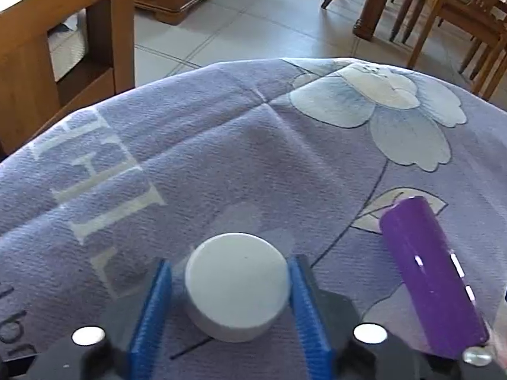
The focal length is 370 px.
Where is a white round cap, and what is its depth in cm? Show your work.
Position in the image: (237, 286)
Edges: (237, 232), (237, 343)
Apparent size = 343 - 232 = 111 px
Real size ≈ 3.6 cm
Distance = focal length × real size / apparent size = 370 × 3.6 / 111 = 12.0 cm
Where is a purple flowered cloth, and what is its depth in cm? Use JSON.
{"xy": [144, 150], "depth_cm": 14.3}
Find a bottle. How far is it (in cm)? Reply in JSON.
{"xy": [432, 274], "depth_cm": 12.1}
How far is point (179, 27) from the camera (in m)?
1.546
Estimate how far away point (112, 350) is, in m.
0.073
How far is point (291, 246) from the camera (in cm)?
13.2
